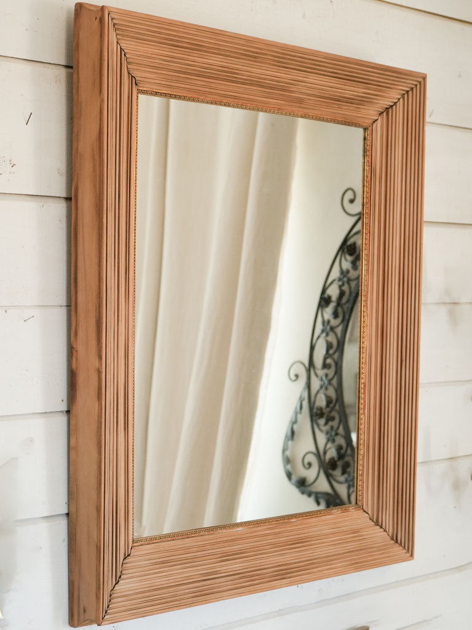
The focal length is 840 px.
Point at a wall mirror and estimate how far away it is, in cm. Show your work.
Position in the image: (236, 312)
Edge pixels: (232, 595), (245, 39)
Size in pixels = sqrt((245 - 232)**2 + (595 - 39)**2) = 556 px
Actual size ~ 79.0 cm
Depth = focal length * actual size / size in pixels = 840 * 79.0 / 556 = 119.4 cm
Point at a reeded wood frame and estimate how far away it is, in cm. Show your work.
Position in the image: (109, 312)
Edge pixels: (228, 595), (236, 34)
Size in pixels = sqrt((236 - 228)**2 + (595 - 34)**2) = 561 px
Actual size ~ 78.2 cm
Depth = focal length * actual size / size in pixels = 840 * 78.2 / 561 = 117.1 cm
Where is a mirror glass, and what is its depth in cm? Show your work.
Position in the image: (243, 315)
Edge pixels: (240, 520), (246, 110)
Size in pixels = sqrt((246 - 240)**2 + (520 - 110)**2) = 410 px
Actual size ~ 58.6 cm
Depth = focal length * actual size / size in pixels = 840 * 58.6 / 410 = 120.1 cm
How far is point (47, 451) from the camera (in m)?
1.135
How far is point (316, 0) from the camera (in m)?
1.269
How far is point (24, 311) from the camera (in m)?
1.119
